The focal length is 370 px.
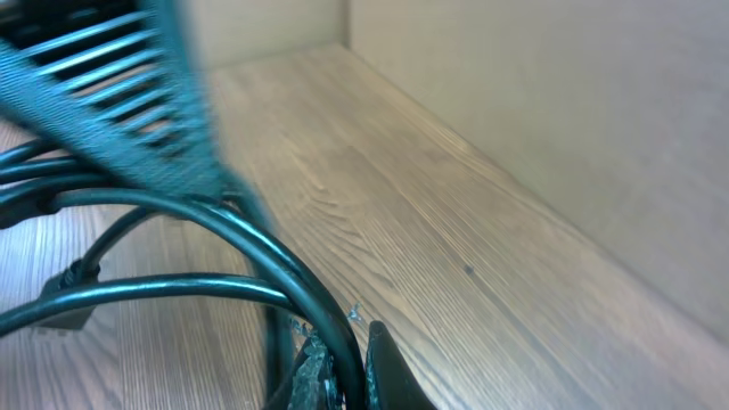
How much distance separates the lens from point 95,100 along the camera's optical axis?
0.09 m

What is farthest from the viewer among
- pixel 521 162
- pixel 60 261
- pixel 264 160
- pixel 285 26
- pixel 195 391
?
pixel 285 26

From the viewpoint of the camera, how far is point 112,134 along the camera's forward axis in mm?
92

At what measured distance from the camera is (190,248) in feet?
1.50

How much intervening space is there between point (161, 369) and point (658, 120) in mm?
542

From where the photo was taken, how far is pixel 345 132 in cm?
63.7

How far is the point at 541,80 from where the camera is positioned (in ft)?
1.51

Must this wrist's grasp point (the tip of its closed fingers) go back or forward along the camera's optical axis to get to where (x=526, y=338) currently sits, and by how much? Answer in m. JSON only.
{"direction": "forward", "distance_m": 0.280}

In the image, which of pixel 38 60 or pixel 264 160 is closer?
pixel 38 60

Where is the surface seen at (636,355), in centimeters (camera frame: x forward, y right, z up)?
(36.3, 27.2, -15.2)

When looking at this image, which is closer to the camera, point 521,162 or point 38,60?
point 38,60

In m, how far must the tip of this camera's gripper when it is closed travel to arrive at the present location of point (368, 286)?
0.33

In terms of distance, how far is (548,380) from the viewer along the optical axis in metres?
0.35

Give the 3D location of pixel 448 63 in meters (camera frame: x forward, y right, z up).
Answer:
(0.602, 0.142, 0.228)

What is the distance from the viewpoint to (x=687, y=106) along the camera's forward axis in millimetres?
338

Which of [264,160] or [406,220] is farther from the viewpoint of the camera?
[264,160]

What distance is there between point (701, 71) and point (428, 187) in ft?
1.01

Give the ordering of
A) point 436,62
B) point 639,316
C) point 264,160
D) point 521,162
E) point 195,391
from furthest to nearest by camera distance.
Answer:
point 436,62
point 264,160
point 521,162
point 639,316
point 195,391

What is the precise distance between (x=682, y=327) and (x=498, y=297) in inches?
7.39

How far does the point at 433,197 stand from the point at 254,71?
52.1 cm

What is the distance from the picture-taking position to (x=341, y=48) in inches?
35.09

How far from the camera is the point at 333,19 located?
88.0cm

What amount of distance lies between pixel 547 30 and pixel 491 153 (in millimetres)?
193

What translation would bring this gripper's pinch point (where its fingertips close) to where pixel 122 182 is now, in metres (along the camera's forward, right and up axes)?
(0.004, -0.064, 0.040)

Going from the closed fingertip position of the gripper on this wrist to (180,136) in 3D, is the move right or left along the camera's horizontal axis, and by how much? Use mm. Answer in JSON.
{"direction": "left", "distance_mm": 50}

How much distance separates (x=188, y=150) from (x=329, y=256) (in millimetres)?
356

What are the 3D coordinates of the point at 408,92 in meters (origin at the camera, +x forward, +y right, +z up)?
(0.727, 0.092, 0.216)
